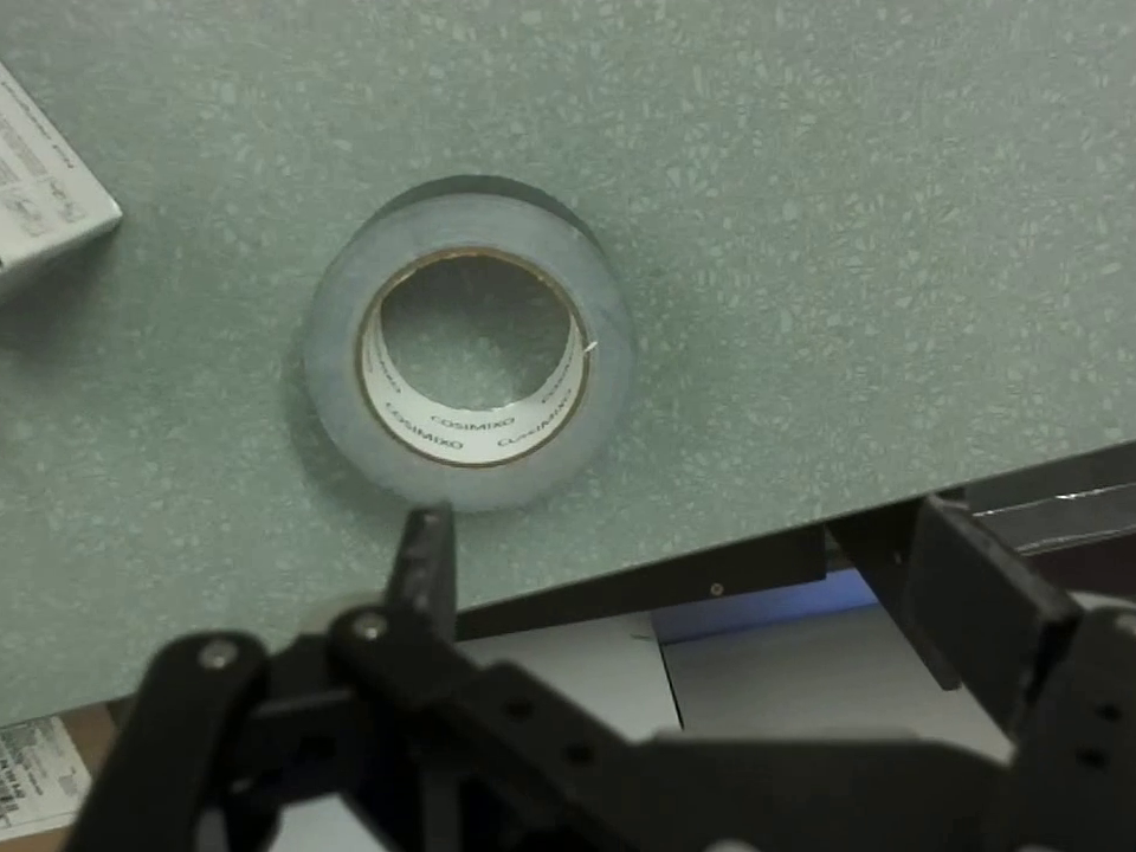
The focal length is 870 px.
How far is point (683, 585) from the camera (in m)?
0.555
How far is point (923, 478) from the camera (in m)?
0.377
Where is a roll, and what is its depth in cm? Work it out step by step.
Location: (473, 457)
Edge pixels: (325, 430), (608, 264)
Size in the image = √((608 - 325)² + (430 - 264)²) = 328 px
Real size ≈ 11.3 cm
Distance = focal length × real size / size in the image = 870 × 11.3 / 328 = 30.0 cm
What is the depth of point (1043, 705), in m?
0.092
